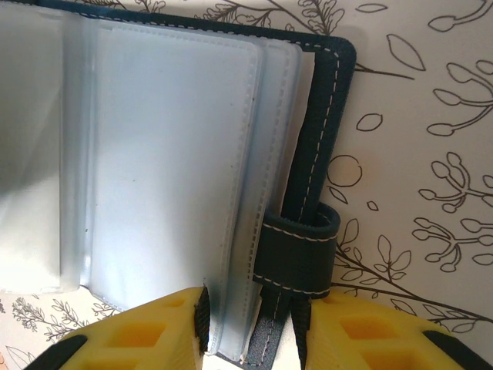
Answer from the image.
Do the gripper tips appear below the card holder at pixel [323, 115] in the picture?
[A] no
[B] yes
[B] yes
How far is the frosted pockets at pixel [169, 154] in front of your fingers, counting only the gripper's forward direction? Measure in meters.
0.011 meters
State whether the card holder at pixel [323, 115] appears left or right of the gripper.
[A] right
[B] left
[A] right
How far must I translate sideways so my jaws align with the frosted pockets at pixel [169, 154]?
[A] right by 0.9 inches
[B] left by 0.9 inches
[B] left by 0.9 inches
